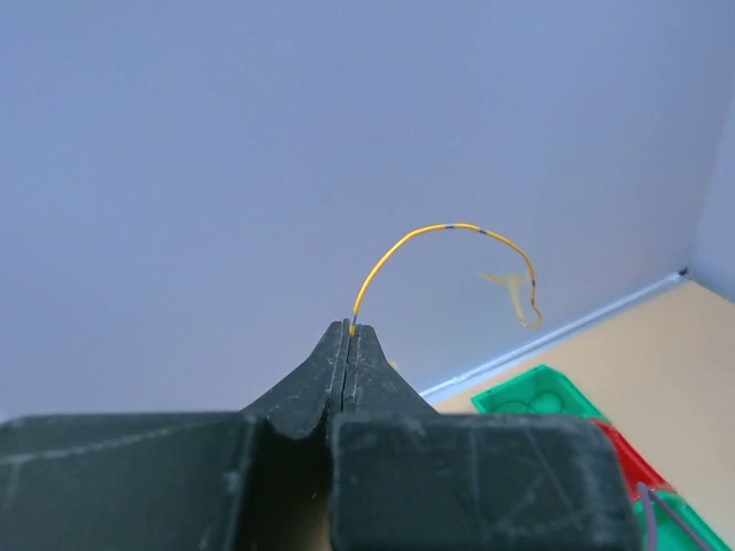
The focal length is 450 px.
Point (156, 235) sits 0.531 m from the camera.
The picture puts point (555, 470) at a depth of 0.032 m.
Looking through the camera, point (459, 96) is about 0.563 m away.
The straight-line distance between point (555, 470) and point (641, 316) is 0.996 m.
